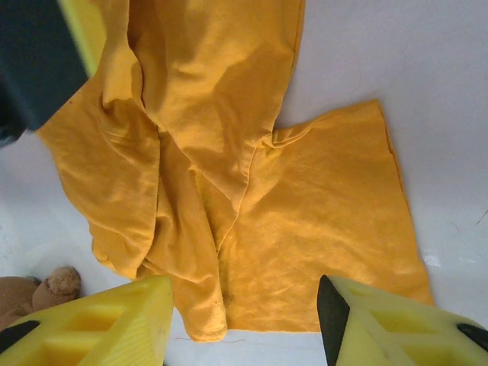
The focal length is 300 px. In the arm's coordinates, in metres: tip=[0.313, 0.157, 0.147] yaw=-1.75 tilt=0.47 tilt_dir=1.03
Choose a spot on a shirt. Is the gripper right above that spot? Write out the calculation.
Shirt: at (320, 205)
Where the gripper would land: (328, 180)
Error right in the image ≈ -0.004 m
Error up in the image ≈ -0.019 m
Image right, in the arm's axes = (cos(yaw), sin(yaw)) = (cos(-1.75), sin(-1.75)) = (-0.178, -0.984)
Image up, in the arm's axes = (-sin(yaw), cos(yaw)) = (0.984, -0.178)
Move = error right × image right + error up × image up = -0.004 × (-0.178, -0.984) + (-0.019) × (0.984, -0.178) = (-0.018, 0.007) m
Goal = tip + move = (0.313, 0.157) + (-0.018, 0.007) = (0.295, 0.164) m
Distance to move = √((-0.018)² + 0.007²) = 0.019 m
Lined up (within 0.02 m)? 0.019 < 0.02, so yes
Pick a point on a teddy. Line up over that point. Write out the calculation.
Teddy: at (38, 293)
Where the gripper would land: (328, 180)
Error right in the image ≈ -0.334 m
Error up in the image ≈ -0.183 m
Image right, in the arm's axes = (cos(yaw), sin(yaw)) = (cos(-1.75), sin(-1.75)) = (-0.178, -0.984)
Image up, in the arm's axes = (-sin(yaw), cos(yaw)) = (0.984, -0.178)
Move = error right × image right + error up × image up = -0.334 × (-0.178, -0.984) + (-0.183) × (0.984, -0.178) = (-0.121, 0.361) m
Goal = tip + move = (0.313, 0.157) + (-0.121, 0.361) = (0.192, 0.518) m
Distance to move = √((-0.121)² + 0.361²) = 0.381 m
Lined up to begin with (within 0.02 m)? 0.381 ≥ 0.02, so no
